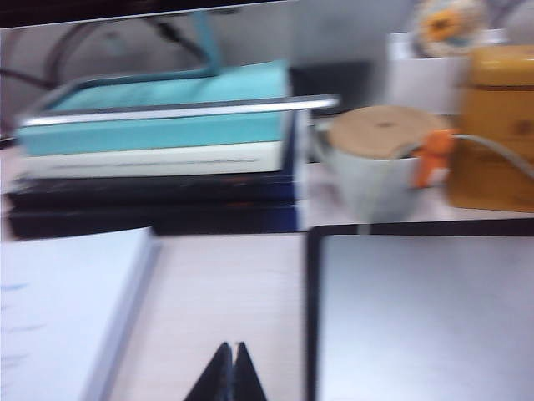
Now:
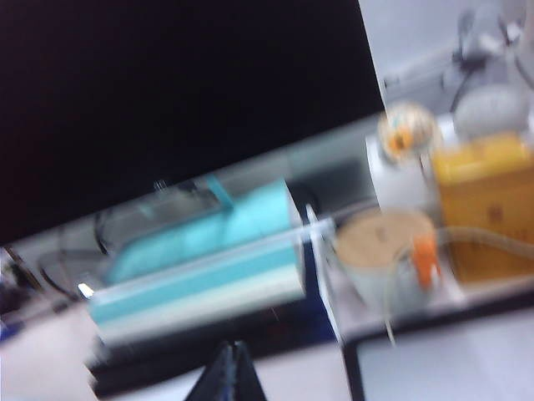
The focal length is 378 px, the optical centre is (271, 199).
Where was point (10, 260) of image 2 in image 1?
out of view
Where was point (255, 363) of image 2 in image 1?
[199, 238]
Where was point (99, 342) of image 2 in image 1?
[25, 175]
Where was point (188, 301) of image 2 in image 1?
[139, 151]
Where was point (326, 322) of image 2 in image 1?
[294, 210]
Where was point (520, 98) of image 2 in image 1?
out of view
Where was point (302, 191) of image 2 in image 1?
[300, 82]
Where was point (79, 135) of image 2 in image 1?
out of view
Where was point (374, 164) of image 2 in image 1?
[398, 52]
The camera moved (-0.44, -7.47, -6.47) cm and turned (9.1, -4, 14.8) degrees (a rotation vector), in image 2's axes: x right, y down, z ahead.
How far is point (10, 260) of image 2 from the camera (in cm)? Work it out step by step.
In image 1: out of view, so can't triangulate
Depth by eye ≈ 78.9 cm
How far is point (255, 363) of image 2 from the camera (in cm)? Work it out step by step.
In image 1: (199, 238)
Lens distortion: small
Without the rotation = (199, 238) rotated by (-9.1, 4, -14.8) degrees = (244, 313)
Shift in y = 313 - 363 = -50 px
Pixels from centre = 313 - 199 = 114 px
Depth = (focal length * move down - pixels from centre * move ahead) / shift = (378 * (-7.47) - 114 * (-6.47)) / (-50) = (-2823.66 - (-737.58)) / (-50) = -2086.08 / (-50) = 41.7 cm
